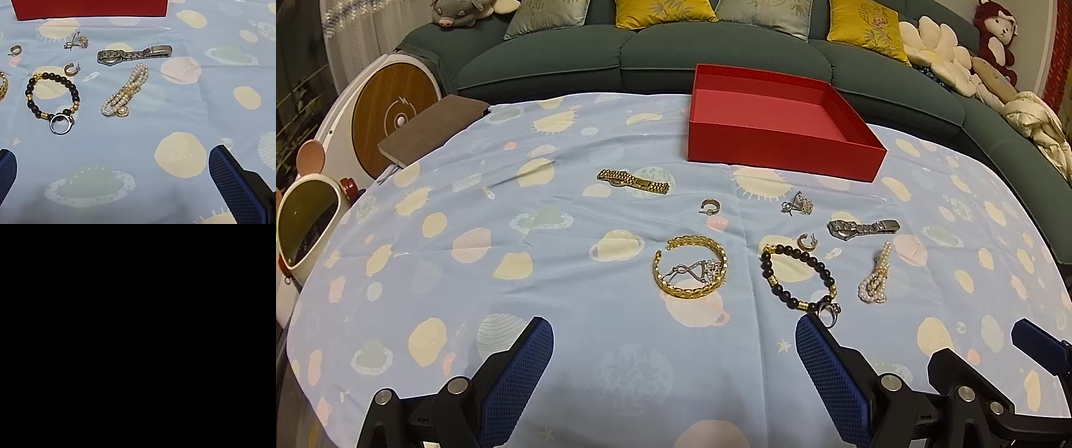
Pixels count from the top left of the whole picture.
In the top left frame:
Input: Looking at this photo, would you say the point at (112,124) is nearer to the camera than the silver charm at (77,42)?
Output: yes
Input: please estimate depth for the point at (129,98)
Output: Approximately 9.4 inches.
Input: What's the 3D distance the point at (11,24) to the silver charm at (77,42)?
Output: Somewhere around 5.0 inches.
